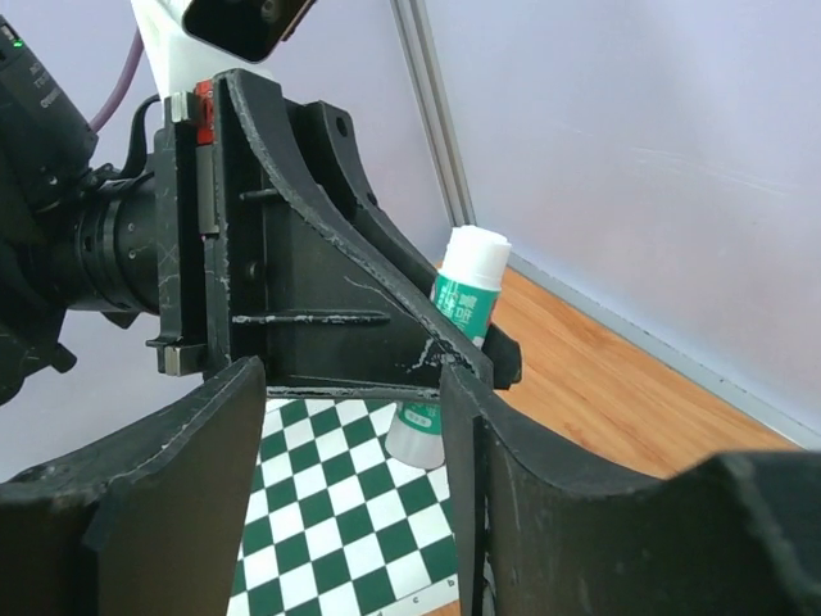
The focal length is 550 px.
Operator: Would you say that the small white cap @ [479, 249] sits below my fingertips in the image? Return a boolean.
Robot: False.
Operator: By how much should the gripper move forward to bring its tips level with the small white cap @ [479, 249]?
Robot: 3.1 centimetres.
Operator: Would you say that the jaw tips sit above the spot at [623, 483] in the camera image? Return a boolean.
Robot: True.
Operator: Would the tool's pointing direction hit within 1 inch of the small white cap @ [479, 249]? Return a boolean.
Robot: False
